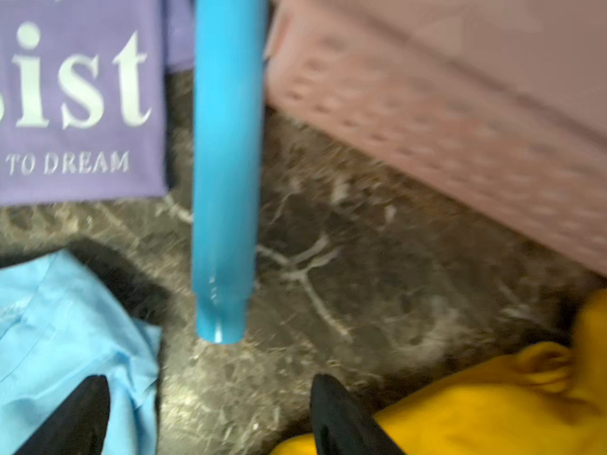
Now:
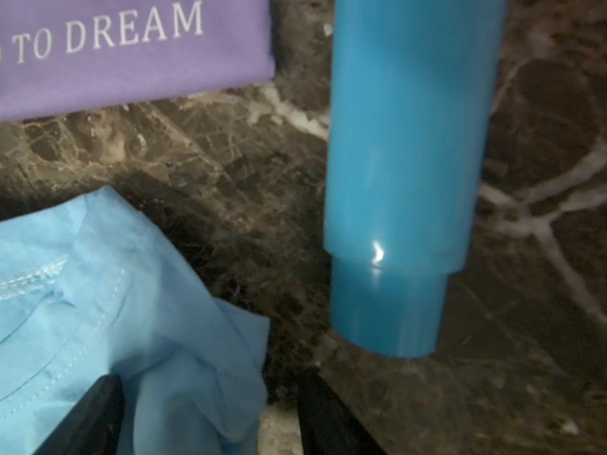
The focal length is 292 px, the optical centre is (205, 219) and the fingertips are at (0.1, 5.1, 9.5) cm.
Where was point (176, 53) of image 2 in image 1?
[112, 178]
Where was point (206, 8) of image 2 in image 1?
[130, 156]
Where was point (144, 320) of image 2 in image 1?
[83, 335]
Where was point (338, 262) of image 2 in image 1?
[198, 295]
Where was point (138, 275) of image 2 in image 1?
[81, 305]
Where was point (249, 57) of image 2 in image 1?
[153, 184]
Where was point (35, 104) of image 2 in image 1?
[19, 198]
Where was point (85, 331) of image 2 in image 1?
[41, 345]
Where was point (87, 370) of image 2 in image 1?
[42, 371]
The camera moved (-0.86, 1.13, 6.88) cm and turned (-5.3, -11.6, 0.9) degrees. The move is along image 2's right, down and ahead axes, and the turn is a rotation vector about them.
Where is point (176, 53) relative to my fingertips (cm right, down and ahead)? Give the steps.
Match in image 1: (112, 178)
Lens distortion: small
Corrected for the turn = (112, 178) rotated by (5.3, 11.6, -0.9) degrees = (172, 153)
Disparity in y = 153 − 53 = 100 px
Pixels from centre = 153 − 219 = -66 px
Depth = (focal length × move down − pixels from centre × move ahead) / disparity = (292 × 1.13 − (-66) × 6.88) / 100 = (329.96 − (-454.08)) / 100 = 784.04 / 100 = 7.8 cm
Right of the camera ≈ -0.8 cm
Down from the camera ≈ -4.2 cm
Offset = (right, down, depth) − fingertips = (-0.8, -4.2, 7.8) − (0.1, 5.1, 9.5) = (-0.9, -9.3, -1.7) cm
If I closed now, would that point be between the fingertips? no
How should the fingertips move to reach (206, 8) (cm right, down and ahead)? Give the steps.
Match in image 1: (130, 156)
Lens distortion: small
Corrected for the turn = (130, 156) rotated by (5.3, 11.6, -0.9) degrees = (189, 130)
Disparity in y = 130 − 8 = 122 px
Pixels from centre = 130 − 219 = -89 px
Depth = (focal length × move down − pixels from centre × move ahead) / disparity = (292 × 1.13 − (-89) × 6.88) / 122 = (329.96 − (-612.32)) / 122 = 942.28 / 122 = 7.7 cm
Right of the camera ≈ 0.0 cm
Down from the camera ≈ -5.2 cm
Offset = (right, down, depth) − fingertips = (0.0, -5.2, 7.7) − (0.1, 5.1, 9.5) = (-0.1, -10.3, -1.8) cm
If I closed now, would that point be between the fingertips? no
